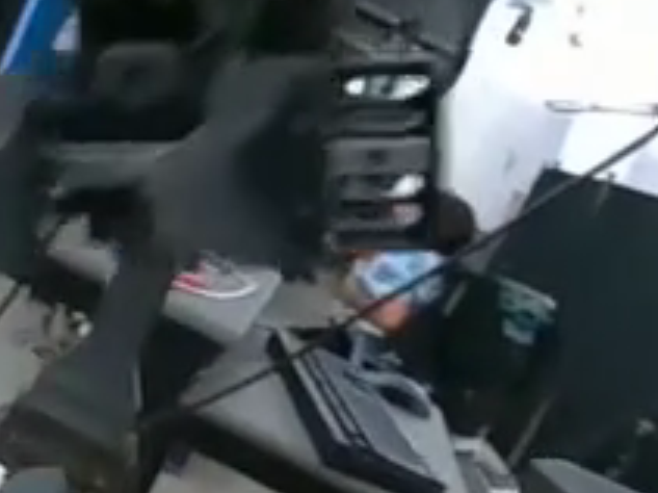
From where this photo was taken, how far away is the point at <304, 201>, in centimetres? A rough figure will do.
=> 29 centimetres
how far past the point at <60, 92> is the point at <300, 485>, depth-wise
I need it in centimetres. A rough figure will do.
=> 79 centimetres
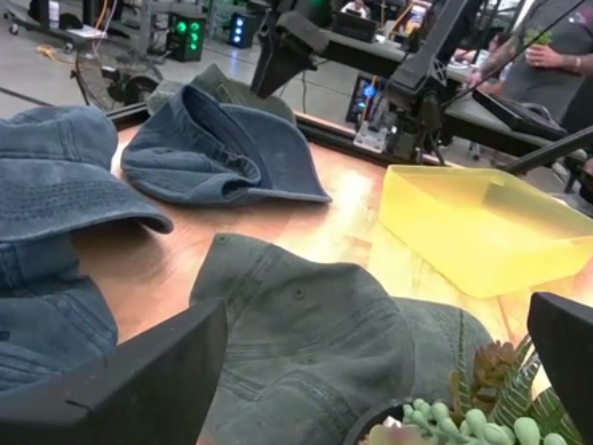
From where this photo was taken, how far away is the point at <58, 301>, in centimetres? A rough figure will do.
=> 25 centimetres
